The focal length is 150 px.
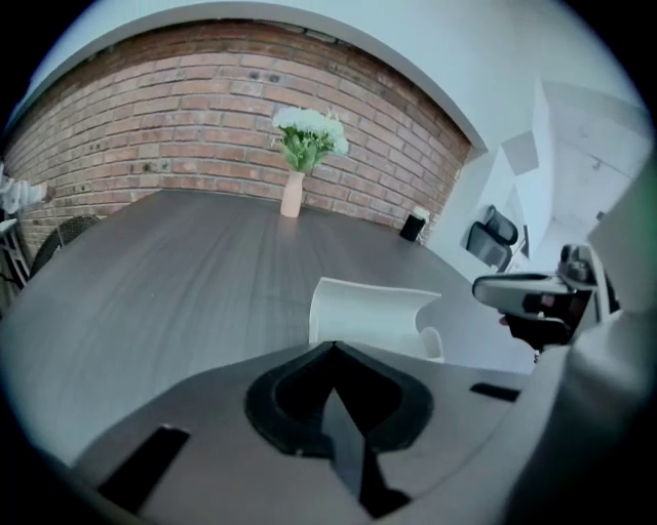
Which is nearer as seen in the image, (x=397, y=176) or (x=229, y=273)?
(x=229, y=273)

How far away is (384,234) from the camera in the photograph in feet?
2.011

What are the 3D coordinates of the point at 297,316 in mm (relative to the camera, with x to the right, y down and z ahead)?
(-39, 64, 175)

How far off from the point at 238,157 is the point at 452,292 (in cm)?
81.1

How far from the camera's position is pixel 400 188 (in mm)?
684

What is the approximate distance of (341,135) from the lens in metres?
0.303

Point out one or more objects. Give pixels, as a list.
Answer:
- case (370, 317)

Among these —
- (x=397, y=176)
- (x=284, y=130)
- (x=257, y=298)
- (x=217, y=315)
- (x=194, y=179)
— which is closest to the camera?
(x=217, y=315)

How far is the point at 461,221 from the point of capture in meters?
0.721

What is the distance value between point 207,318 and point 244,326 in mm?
42

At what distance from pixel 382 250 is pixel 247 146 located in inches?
22.94

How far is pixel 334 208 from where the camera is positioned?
0.661 m

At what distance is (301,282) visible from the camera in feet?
0.747

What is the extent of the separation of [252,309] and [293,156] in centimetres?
36.9

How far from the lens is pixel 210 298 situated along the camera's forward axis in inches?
6.01

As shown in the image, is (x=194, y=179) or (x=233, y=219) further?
(x=194, y=179)

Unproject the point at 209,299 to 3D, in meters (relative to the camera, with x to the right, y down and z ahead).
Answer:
(-0.140, 0.044, 0.151)

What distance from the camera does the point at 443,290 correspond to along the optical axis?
1.149 ft
